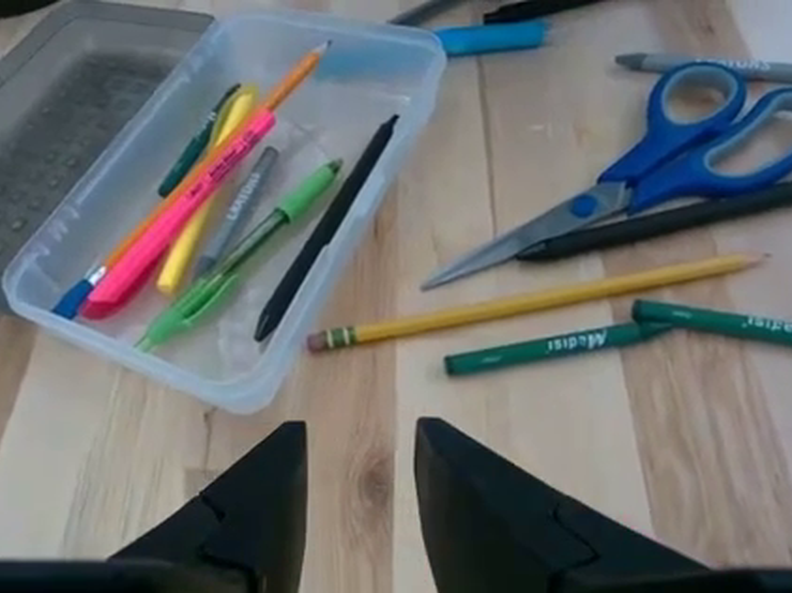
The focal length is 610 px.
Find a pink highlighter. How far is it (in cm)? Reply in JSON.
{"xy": [113, 291], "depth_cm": 28.5}
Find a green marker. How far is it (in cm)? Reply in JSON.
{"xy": [627, 334], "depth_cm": 23.8}
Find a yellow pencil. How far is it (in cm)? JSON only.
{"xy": [348, 336], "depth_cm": 26.1}
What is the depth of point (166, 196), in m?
0.320
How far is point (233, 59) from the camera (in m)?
0.352
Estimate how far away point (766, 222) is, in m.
0.257
